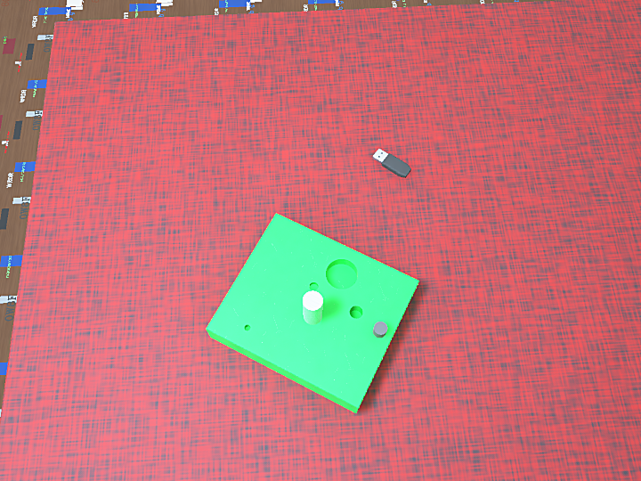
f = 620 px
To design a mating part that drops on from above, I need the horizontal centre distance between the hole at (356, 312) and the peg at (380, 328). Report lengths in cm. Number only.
2.7
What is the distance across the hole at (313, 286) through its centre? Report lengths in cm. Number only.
0.8
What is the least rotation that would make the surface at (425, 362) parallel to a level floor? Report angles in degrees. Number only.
0
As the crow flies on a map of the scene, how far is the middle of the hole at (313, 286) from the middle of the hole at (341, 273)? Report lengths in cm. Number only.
2.9
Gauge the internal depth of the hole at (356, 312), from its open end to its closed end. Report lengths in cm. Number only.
1.4
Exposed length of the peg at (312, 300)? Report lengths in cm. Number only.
4.3
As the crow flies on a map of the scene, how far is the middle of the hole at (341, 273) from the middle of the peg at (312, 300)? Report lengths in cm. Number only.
4.8
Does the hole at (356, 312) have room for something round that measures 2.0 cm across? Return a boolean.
false
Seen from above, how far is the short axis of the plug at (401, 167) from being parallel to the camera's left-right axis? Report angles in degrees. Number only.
55
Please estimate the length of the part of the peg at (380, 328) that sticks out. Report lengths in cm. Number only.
1.1
